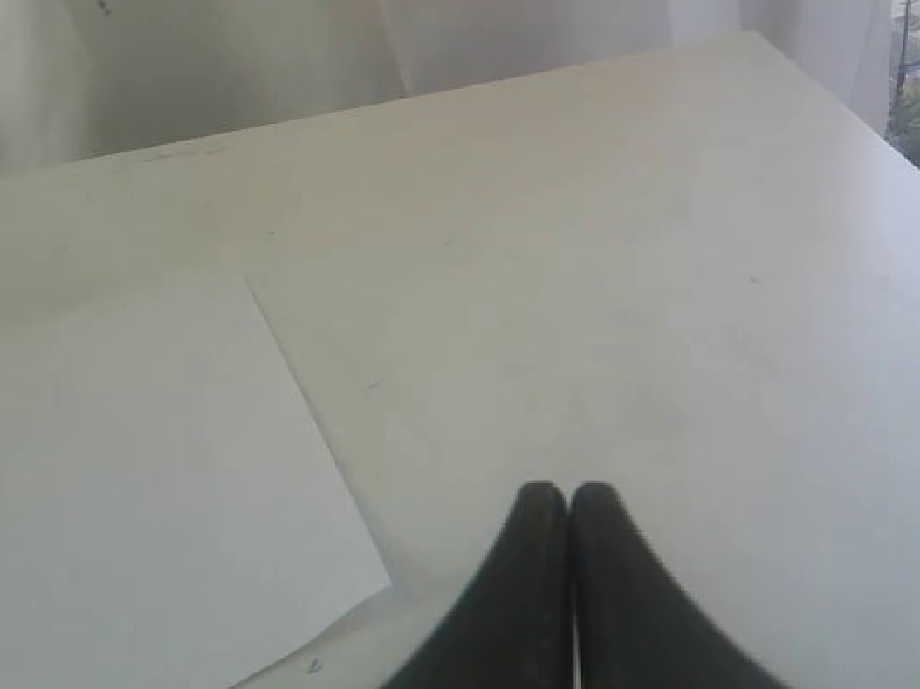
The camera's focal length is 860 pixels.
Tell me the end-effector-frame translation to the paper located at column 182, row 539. 14.2 centimetres left, 12.3 centimetres down, 18.5 centimetres forward
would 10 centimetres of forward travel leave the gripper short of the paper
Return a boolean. true
